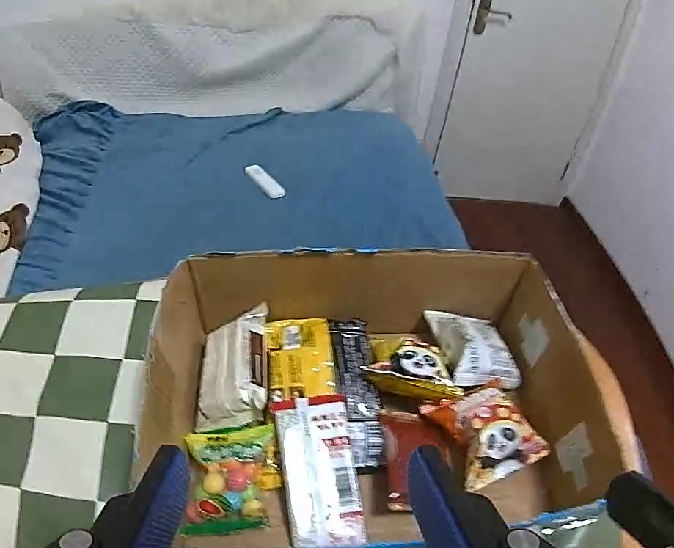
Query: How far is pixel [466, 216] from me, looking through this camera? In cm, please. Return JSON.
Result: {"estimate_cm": 203.3}
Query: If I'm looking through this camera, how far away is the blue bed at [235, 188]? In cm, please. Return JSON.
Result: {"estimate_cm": 121.5}
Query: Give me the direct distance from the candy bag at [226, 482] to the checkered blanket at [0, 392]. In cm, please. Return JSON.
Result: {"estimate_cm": 26.5}
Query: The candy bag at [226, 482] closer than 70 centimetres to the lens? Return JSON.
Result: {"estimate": true}
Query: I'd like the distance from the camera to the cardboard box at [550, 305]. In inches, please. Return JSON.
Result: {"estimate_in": 15.3}
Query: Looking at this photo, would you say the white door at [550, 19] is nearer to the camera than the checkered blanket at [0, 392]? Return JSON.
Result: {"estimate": false}
